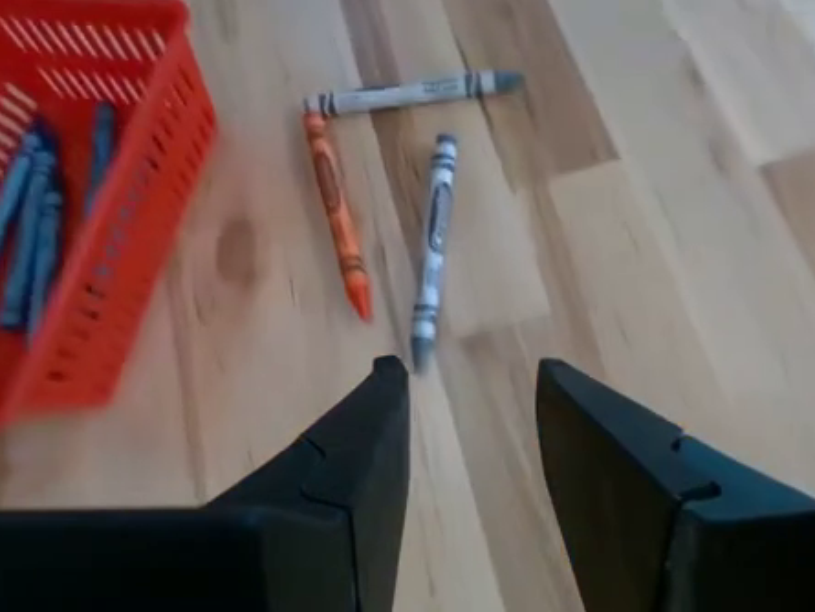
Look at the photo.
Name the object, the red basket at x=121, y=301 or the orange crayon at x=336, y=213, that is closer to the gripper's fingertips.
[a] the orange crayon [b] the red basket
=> [a]
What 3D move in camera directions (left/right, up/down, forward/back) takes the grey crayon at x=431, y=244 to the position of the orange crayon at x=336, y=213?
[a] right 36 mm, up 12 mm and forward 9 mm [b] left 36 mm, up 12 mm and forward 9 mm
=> [b]
